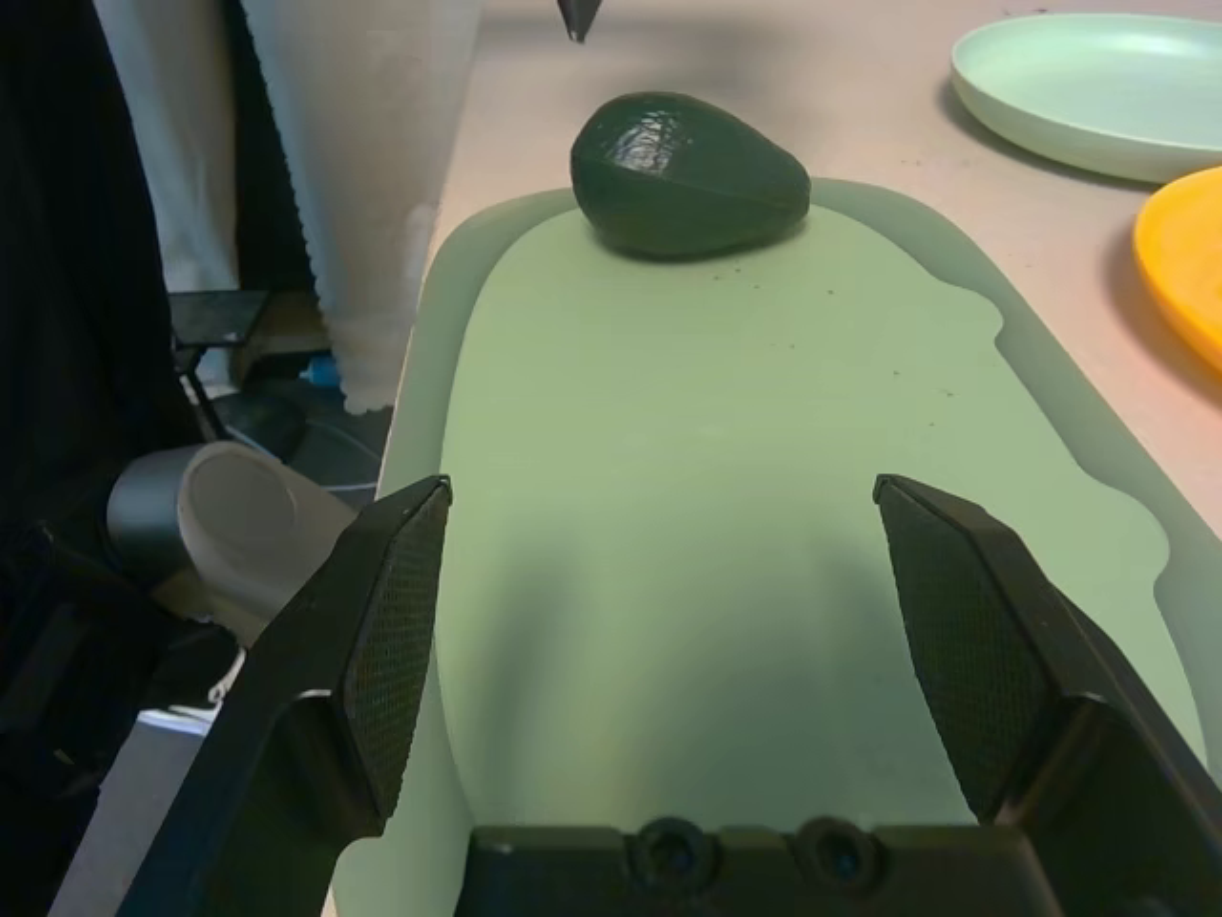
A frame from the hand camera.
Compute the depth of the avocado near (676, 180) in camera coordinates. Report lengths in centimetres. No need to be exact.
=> 27cm.
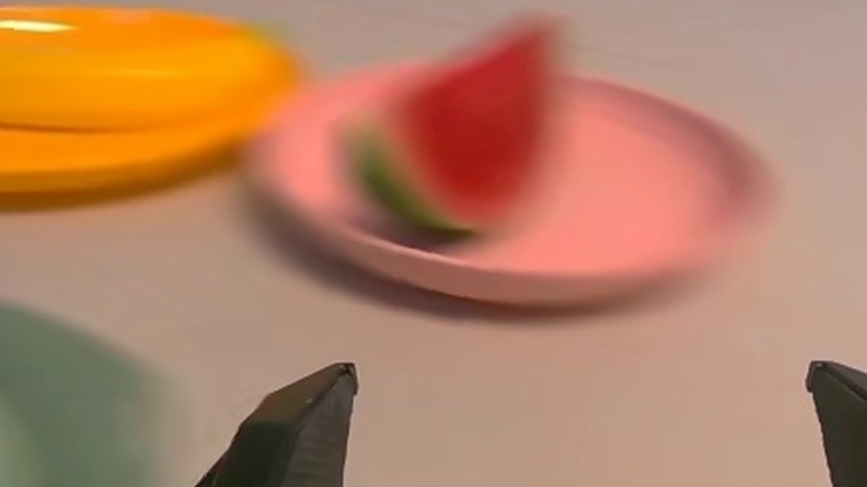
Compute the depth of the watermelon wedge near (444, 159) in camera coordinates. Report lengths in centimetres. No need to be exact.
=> 26cm.
